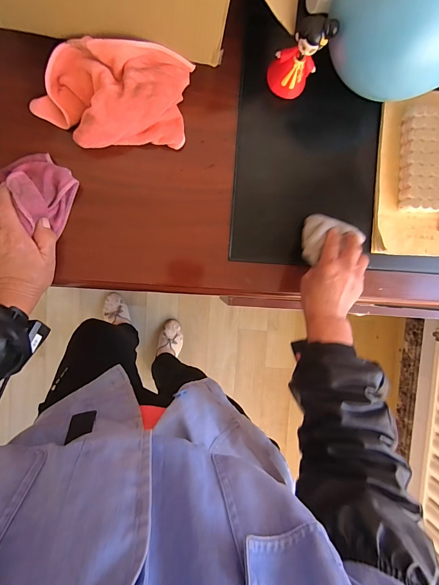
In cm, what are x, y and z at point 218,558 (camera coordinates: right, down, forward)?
(-0.1, 15.7, 18.2)

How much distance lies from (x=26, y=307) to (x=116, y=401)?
6.72 inches

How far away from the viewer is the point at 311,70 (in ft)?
1.41

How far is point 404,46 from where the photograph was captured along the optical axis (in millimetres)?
359

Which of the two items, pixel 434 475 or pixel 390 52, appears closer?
pixel 390 52

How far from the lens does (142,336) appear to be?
1.20 m

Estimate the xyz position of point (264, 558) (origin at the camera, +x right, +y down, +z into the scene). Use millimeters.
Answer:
(27, 162, 188)

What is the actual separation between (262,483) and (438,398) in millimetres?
1215

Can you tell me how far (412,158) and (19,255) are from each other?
1.897 ft

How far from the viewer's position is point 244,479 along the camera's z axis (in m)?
0.25

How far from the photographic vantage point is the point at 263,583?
0.574 feet

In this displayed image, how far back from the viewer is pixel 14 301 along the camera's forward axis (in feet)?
1.29

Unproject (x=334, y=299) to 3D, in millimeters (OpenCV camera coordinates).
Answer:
(153, 9, 411)

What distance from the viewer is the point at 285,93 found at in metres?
0.45

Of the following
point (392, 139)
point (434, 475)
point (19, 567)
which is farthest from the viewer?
point (434, 475)

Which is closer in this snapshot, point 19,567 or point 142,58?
point 19,567

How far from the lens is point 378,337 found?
4.441ft

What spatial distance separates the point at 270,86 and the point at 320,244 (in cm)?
24.5

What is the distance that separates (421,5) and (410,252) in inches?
12.21

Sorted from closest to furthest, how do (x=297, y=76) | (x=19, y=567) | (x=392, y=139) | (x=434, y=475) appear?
(x=19, y=567) < (x=297, y=76) < (x=392, y=139) < (x=434, y=475)

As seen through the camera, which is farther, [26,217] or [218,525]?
[26,217]

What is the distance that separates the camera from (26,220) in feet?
1.29

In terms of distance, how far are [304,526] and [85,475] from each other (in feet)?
0.50
